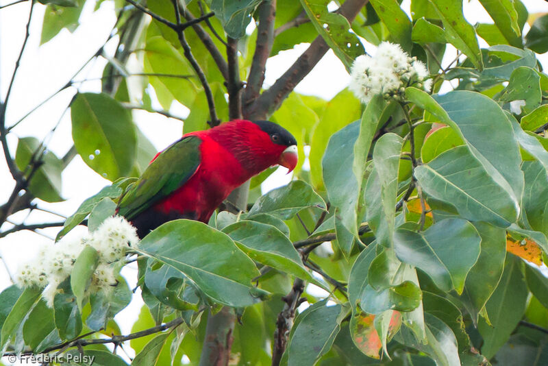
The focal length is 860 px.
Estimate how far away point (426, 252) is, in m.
0.741
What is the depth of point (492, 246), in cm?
78.9
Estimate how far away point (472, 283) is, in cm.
80.5
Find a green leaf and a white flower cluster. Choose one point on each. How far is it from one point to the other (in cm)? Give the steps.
Green leaf: pixel (201, 262), depth ≈ 74.5 cm
White flower cluster: pixel (68, 254), depth ≈ 76.1 cm
Gap across the image ≈ 11.9 cm
Depth gap = 76.1 − 74.5 = 1.6 cm
Total distance = √(gap across the image² + depth gap²) = √(11.9² + 1.6²) = 12.0 cm
